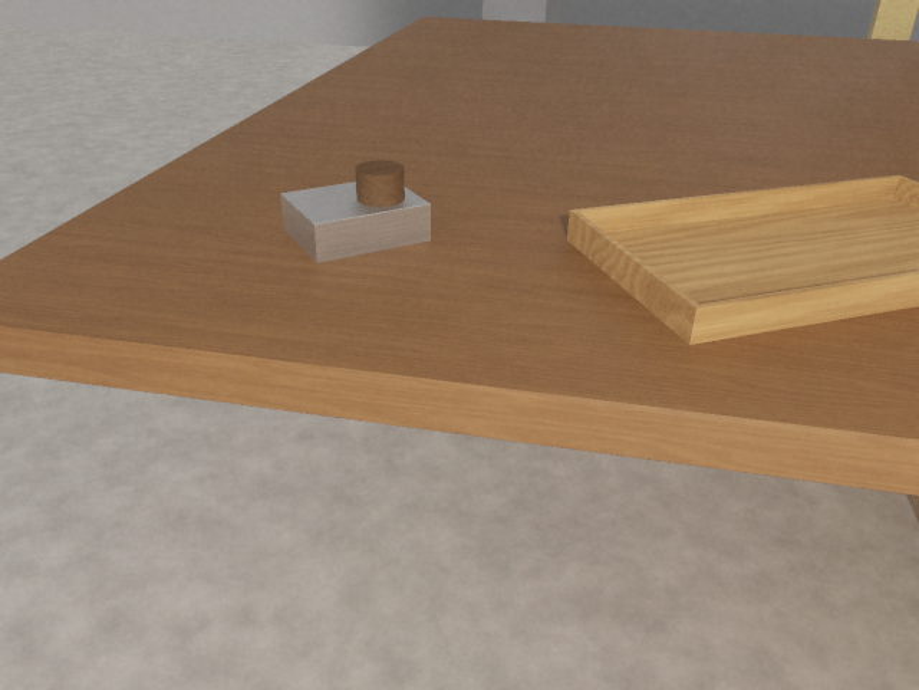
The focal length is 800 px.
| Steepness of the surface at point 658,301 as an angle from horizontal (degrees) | 90° |
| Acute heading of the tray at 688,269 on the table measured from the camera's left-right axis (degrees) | 19° |
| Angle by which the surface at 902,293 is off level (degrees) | 90° |
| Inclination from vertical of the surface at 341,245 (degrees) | 0° |
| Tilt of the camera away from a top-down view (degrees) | 60° |
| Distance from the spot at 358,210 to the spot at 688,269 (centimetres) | 21 centimetres |
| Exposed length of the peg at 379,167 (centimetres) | 2 centimetres |
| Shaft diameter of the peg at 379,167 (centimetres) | 3 centimetres |
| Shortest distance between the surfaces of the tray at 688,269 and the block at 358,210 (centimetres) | 9 centimetres |
